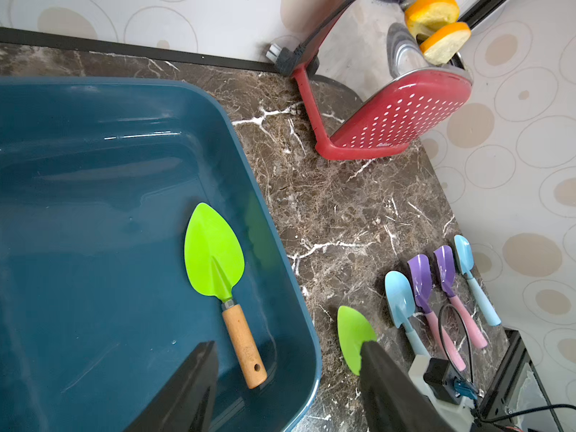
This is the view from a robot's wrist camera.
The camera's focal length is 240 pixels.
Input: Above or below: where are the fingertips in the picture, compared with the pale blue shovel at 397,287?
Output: Below
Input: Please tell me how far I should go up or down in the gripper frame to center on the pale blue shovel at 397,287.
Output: Down 0.216 meters
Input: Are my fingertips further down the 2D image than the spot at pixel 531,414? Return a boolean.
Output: False
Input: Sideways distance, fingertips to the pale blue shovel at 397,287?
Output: Right 0.198 meters
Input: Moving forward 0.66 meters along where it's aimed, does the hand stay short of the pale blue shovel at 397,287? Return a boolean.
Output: False
